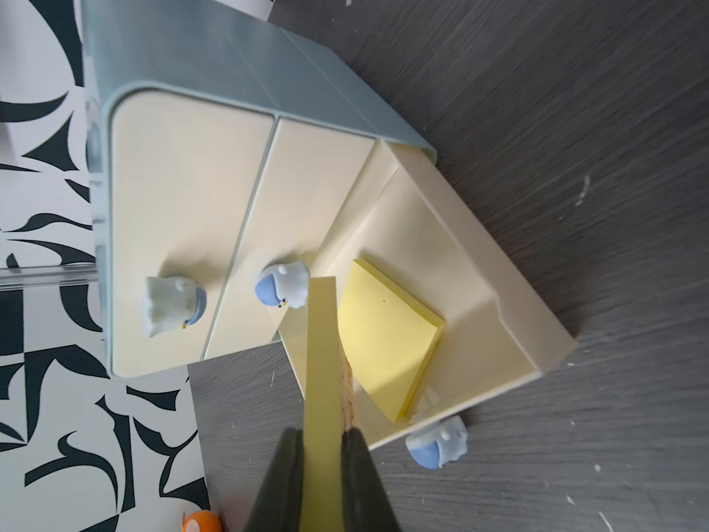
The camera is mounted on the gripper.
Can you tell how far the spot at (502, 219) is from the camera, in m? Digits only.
0.172
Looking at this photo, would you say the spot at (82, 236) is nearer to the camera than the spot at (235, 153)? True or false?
false
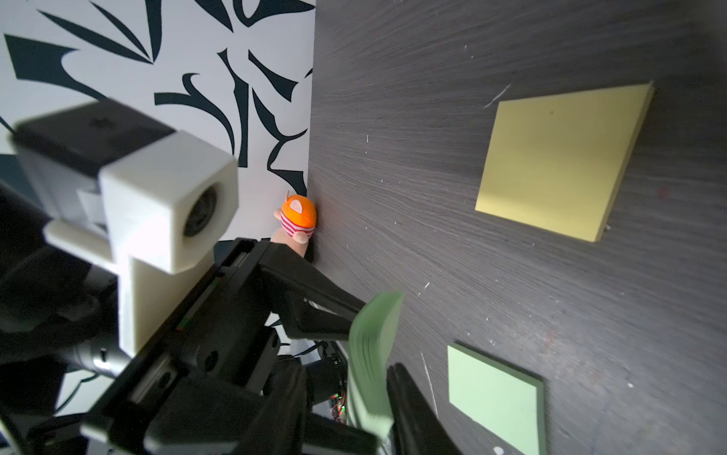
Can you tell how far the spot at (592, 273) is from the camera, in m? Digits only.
0.156
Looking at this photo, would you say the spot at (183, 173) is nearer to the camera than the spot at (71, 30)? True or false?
true
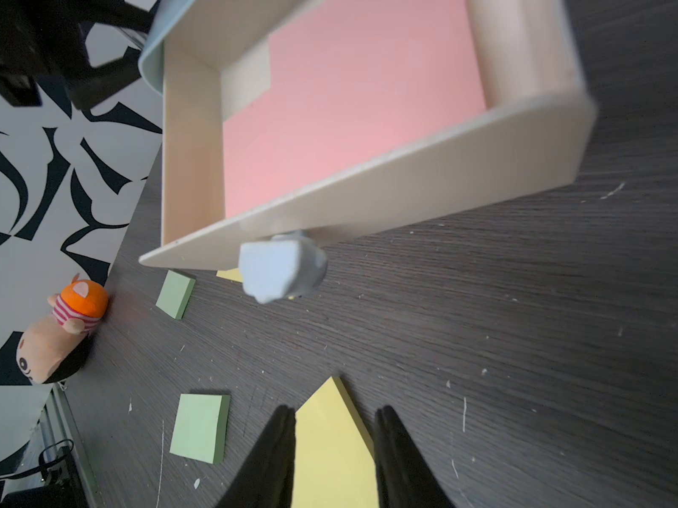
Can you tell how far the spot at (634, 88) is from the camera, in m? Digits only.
0.159
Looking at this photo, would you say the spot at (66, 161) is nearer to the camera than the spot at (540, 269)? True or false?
false
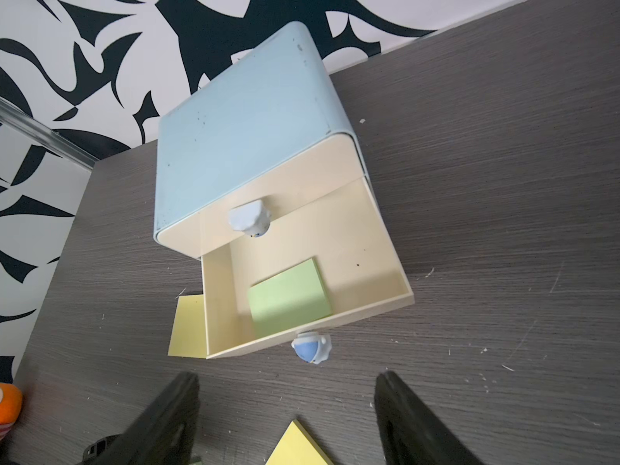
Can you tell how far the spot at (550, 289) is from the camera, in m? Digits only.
0.231
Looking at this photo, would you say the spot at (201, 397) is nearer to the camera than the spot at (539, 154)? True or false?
false
